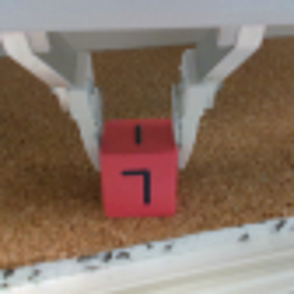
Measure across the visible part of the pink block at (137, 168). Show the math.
Actual size ≈ 3.4 cm
Edge pixels: (103, 168), (176, 168)
Size in the image = 176 - 103 = 73 px
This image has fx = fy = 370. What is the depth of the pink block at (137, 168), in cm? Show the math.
Distance from the camera = focal length · actual size / size in the image = 370 · 3.4 / 73 = 17.2 cm
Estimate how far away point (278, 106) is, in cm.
27.8
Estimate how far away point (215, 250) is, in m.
0.174
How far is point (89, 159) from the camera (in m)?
0.215
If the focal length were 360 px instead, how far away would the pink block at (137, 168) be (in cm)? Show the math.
Distance from the camera = focal length · actual size / size in the image = 360 · 3.4 / 73 = 16.8 cm
